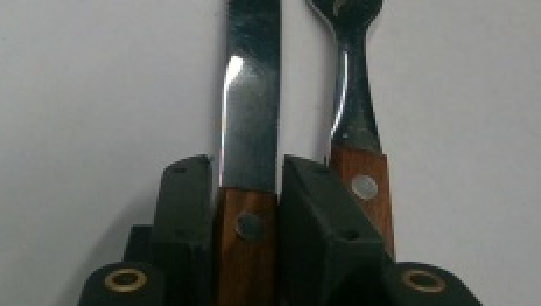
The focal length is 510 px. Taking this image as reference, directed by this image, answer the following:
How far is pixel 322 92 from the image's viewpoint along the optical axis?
0.137m

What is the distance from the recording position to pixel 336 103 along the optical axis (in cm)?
13.3

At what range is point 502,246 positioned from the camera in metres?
0.125

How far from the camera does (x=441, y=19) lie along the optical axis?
0.522ft

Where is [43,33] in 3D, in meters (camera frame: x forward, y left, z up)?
(0.129, 0.061, 0.032)

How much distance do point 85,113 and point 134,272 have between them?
2.60 inches

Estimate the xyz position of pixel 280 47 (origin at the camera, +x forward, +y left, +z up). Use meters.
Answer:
(0.127, -0.002, 0.026)

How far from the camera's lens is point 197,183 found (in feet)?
0.288

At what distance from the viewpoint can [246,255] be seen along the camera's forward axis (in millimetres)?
90

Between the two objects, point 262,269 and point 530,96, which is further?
point 530,96

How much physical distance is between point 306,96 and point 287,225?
1.95 inches

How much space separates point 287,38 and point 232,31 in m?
0.017

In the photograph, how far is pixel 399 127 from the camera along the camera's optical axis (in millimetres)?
137

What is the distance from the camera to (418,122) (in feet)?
0.454

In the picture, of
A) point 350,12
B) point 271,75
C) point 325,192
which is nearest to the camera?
point 325,192

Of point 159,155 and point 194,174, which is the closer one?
point 194,174

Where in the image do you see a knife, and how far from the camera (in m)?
(250,64), 0.121 m

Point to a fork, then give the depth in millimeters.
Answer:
(346, 3), 152 millimeters
